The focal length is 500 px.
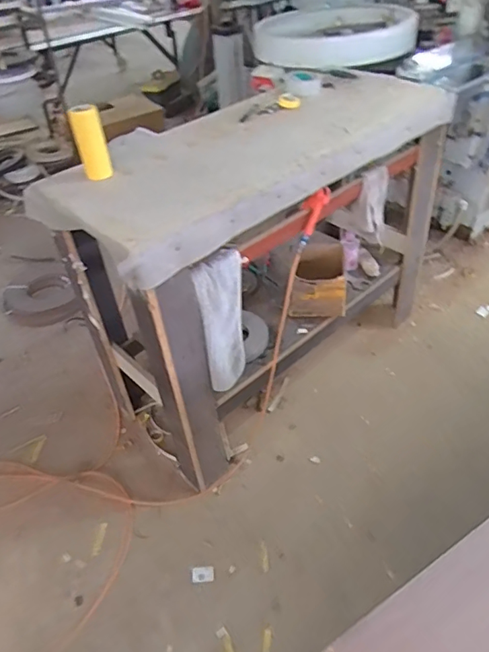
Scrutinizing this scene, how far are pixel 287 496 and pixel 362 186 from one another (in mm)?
1005

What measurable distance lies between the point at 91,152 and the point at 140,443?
1005 millimetres

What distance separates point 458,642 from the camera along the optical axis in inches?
24.71

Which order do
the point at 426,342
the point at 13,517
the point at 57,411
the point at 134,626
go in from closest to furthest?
the point at 134,626 < the point at 13,517 < the point at 57,411 < the point at 426,342

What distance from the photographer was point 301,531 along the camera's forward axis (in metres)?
1.560

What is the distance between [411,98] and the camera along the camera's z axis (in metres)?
1.469

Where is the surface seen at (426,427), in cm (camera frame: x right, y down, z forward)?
(65.0, 36.2, 180.7)

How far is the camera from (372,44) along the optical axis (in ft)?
6.676

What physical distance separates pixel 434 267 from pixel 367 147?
1220 mm

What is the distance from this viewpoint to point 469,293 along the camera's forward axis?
7.692ft

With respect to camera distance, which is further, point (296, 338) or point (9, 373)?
point (9, 373)

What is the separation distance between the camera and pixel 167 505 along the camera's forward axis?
1627 mm

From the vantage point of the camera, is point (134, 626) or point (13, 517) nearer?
point (134, 626)

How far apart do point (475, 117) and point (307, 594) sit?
5.501 feet

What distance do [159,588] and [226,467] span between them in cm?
41.1

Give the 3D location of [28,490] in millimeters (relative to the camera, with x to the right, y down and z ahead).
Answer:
(-722, 551, 1686)

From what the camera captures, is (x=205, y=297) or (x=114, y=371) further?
(x=114, y=371)

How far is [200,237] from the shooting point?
3.695 feet

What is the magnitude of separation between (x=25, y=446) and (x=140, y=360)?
51.1 centimetres

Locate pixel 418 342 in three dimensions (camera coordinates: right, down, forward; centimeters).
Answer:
(72.7, 7.0, 211.7)

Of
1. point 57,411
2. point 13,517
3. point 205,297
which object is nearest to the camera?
point 205,297

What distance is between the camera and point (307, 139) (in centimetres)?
137.6

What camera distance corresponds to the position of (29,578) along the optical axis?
147.2cm
